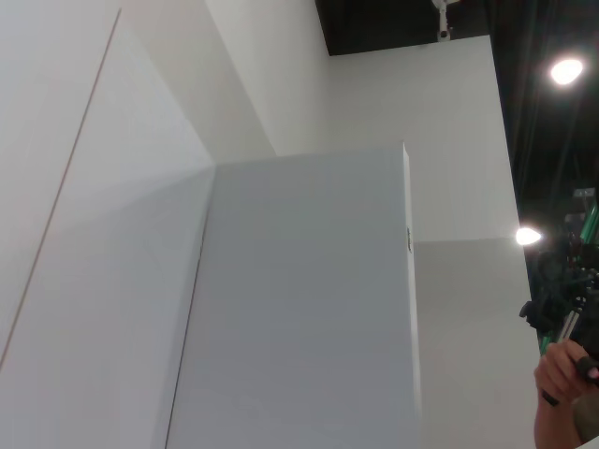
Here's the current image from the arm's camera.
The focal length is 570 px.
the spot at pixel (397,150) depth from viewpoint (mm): 1121
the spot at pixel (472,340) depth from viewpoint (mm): 1956
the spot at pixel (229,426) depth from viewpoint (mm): 879
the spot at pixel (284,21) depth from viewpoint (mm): 1970
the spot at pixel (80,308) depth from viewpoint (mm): 713
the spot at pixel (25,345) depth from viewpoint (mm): 619
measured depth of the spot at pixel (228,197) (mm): 1130
